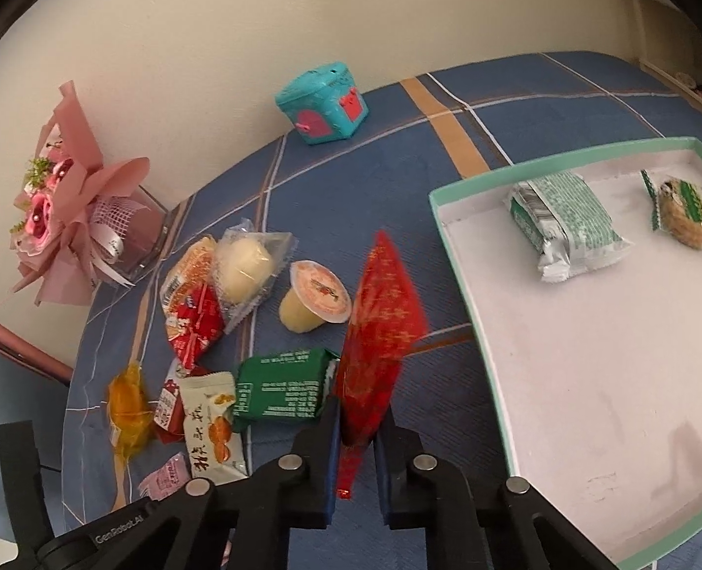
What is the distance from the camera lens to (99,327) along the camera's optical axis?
453 millimetres

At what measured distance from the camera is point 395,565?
10.1cm

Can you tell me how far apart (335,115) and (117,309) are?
475mm

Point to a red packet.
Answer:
(377, 337)

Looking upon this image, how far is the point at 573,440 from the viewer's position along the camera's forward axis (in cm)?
9.9

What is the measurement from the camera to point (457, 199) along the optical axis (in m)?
0.179

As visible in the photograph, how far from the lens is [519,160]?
0.201 m

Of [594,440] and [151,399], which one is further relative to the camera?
[151,399]

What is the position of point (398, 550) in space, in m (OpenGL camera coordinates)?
(0.024, -0.130, -0.106)

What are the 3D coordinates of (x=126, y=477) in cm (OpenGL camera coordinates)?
(-25.3, -20.2, -21.4)

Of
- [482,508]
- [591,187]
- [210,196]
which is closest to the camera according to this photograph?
[482,508]

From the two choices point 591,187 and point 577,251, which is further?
point 591,187

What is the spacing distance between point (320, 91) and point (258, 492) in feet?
1.109

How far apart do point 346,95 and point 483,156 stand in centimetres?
17.9

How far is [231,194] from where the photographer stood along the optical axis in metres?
0.386

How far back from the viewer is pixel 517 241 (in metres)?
0.166

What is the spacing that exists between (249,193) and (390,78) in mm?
265

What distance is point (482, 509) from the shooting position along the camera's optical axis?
0.055 metres
